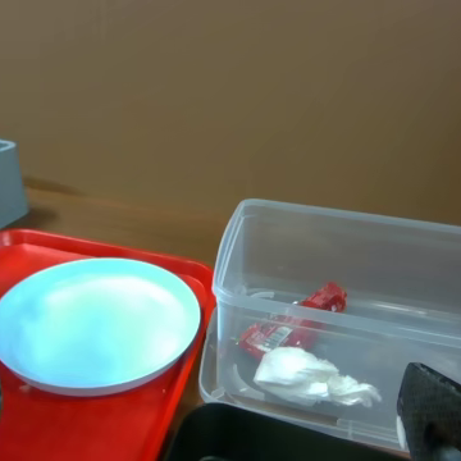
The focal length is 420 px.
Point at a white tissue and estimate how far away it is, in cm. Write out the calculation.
Location: (299, 377)
Edges: (261, 359), (358, 404)
Span in pixels = √((358 − 261)² + (404 − 359)²) = 107 px
Physical span ≈ 7.2 cm
Distance from the camera = focal length × physical span / span in pixels = 420 × 7.2 / 107 = 28.3 cm
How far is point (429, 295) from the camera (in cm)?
42.4
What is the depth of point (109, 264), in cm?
45.7
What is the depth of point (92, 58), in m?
0.59
